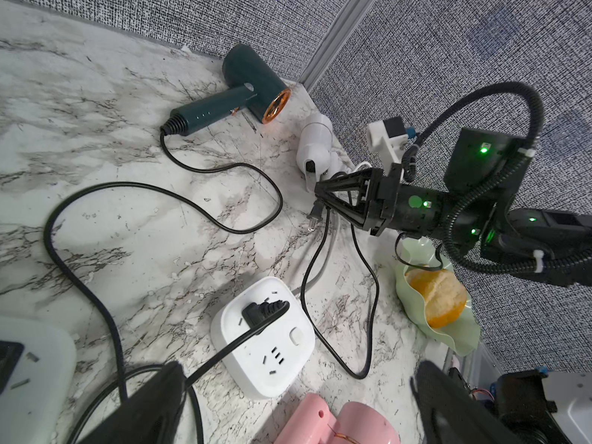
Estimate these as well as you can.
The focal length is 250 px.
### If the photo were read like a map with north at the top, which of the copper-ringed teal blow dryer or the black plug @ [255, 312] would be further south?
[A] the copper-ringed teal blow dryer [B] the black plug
B

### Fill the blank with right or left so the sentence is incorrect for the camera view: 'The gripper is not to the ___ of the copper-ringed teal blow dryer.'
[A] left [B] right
B

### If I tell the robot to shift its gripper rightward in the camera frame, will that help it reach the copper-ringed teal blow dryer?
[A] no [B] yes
A

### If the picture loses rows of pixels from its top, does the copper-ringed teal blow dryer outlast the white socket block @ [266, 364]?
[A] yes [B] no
B

